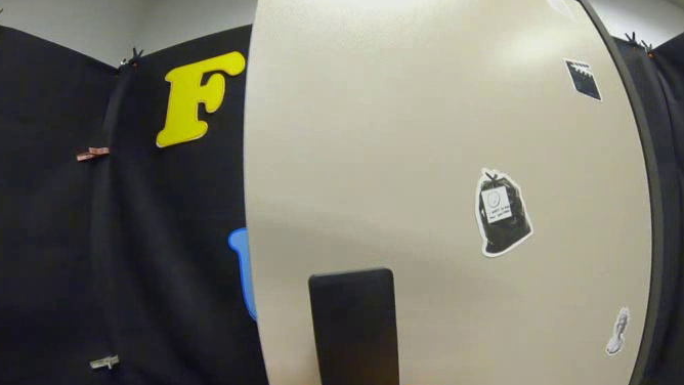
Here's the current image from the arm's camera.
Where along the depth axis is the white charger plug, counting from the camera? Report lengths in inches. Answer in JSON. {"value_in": null}
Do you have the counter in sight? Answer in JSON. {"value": false}
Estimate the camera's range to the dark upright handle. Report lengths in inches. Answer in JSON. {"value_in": 3.7}
